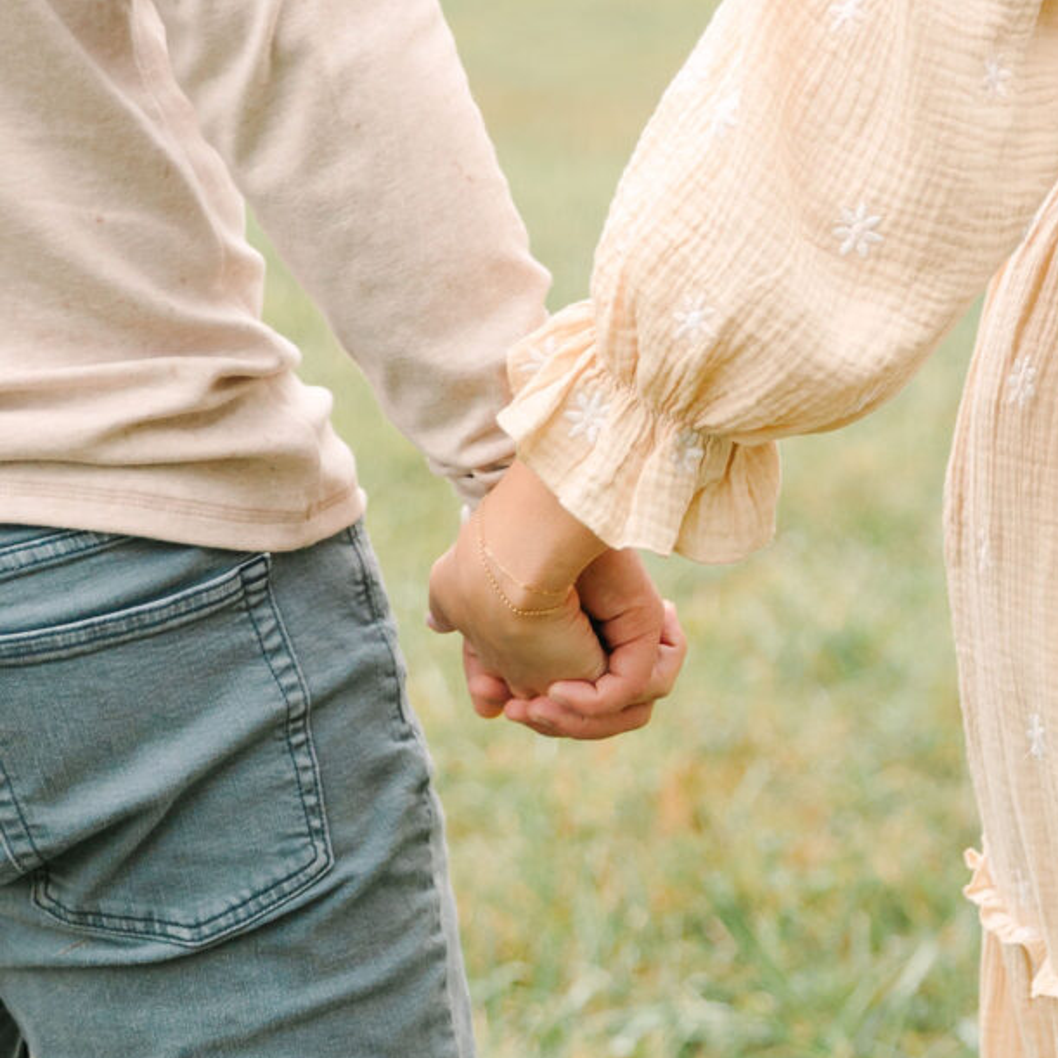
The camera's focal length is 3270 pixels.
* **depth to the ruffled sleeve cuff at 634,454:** 130.3 cm.
